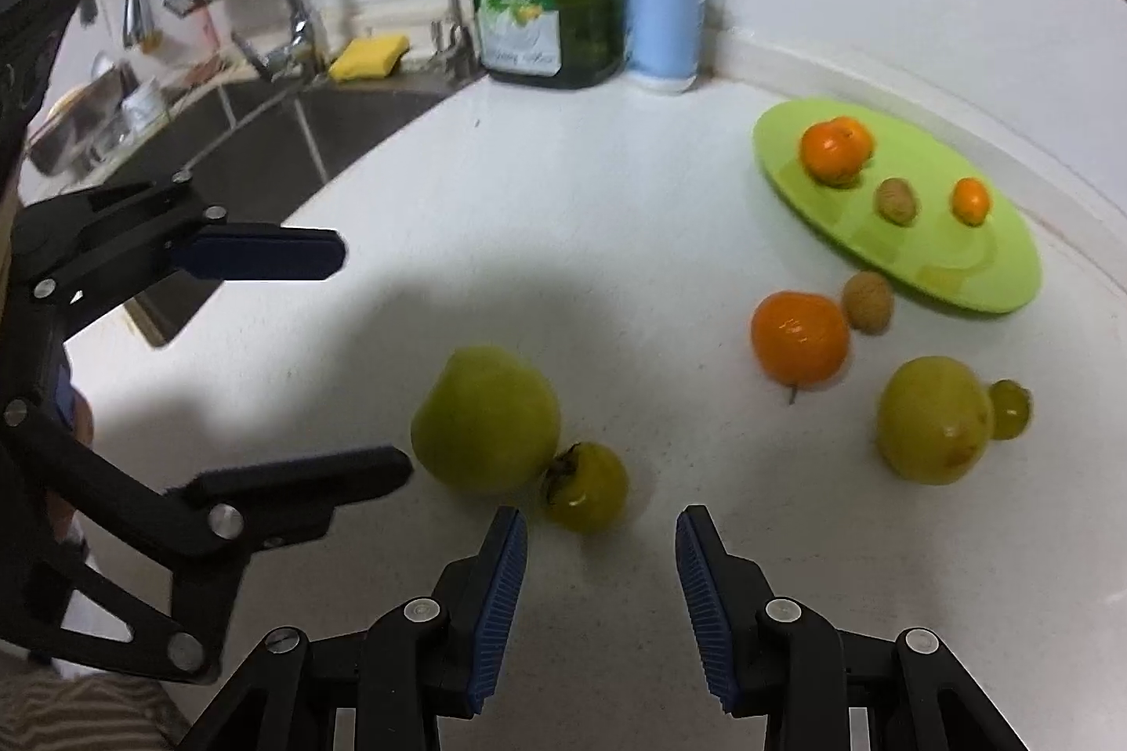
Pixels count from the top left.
Q: What depth would a depth sensor at the camera report for the small green fruit near (487,424)?
[A] 0.14 metres
[B] 0.27 metres
[C] 0.07 metres
A: [A] 0.14 metres
Q: To grasp the small green fruit near (487,424), what opening width is needed?
[A] 0.07 metres
[B] 0.02 metres
[C] 0.01 metres
[D] 0.04 metres
A: [D] 0.04 metres
